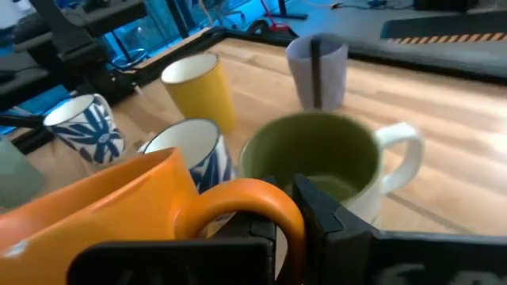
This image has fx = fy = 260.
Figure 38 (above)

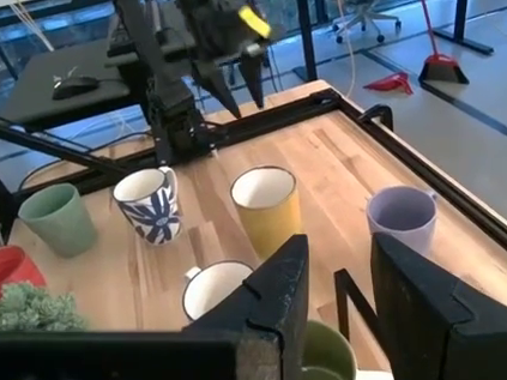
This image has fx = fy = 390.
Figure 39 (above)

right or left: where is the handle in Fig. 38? right
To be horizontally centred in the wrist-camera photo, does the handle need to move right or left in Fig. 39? left
